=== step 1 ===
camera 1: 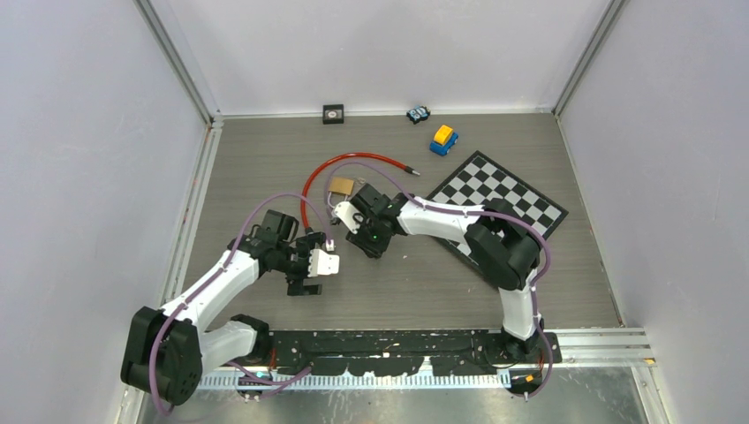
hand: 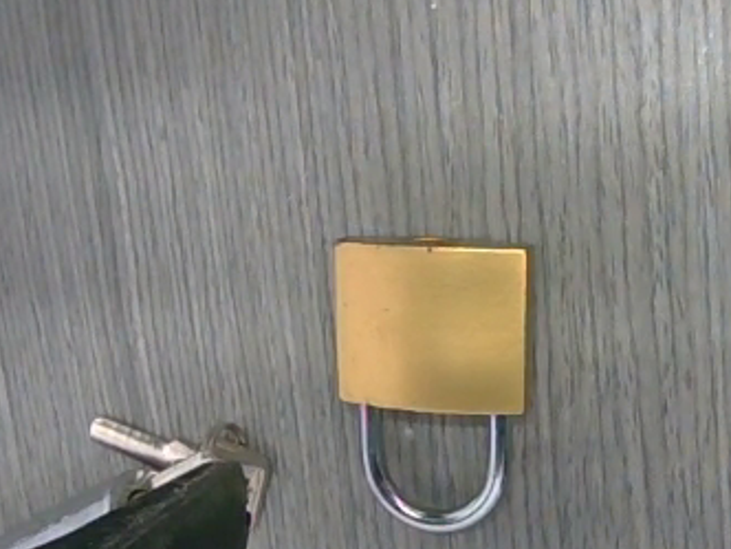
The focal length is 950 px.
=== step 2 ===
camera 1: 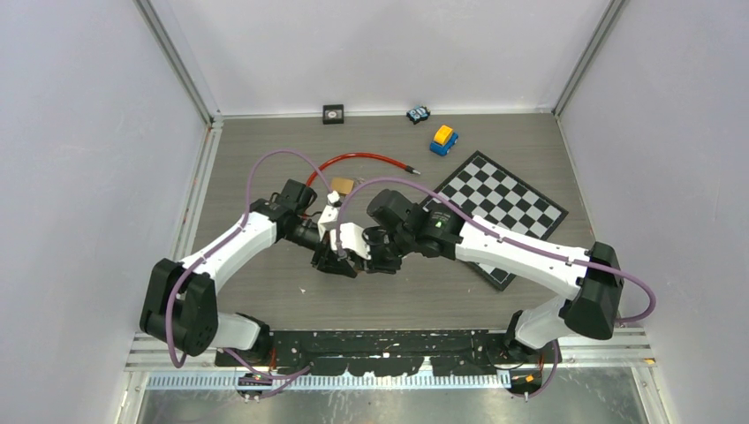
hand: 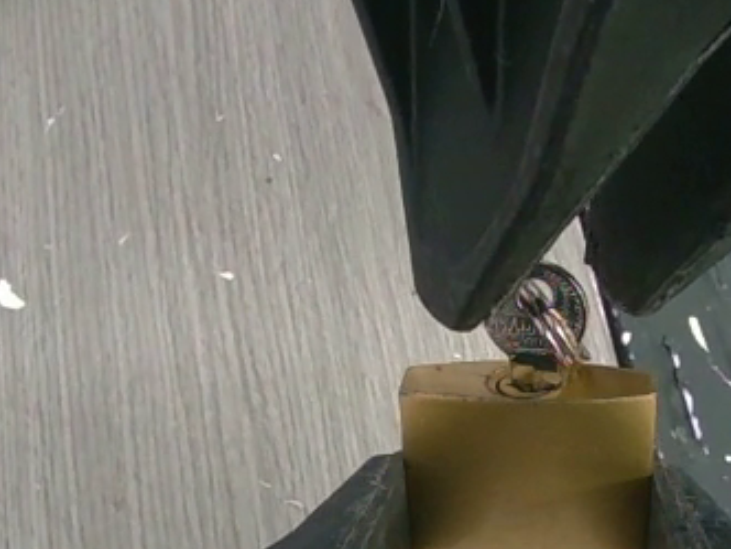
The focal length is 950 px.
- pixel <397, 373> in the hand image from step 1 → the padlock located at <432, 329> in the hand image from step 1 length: 1 cm
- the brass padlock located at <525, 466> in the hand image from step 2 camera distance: 13 cm
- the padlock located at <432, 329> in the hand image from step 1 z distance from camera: 18 cm
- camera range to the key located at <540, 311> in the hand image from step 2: 14 cm
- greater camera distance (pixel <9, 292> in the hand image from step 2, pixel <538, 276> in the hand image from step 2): pixel <9, 292> in the hand image from step 2
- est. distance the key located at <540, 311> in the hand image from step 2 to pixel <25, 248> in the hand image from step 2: 22 cm
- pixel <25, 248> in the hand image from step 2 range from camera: 31 cm
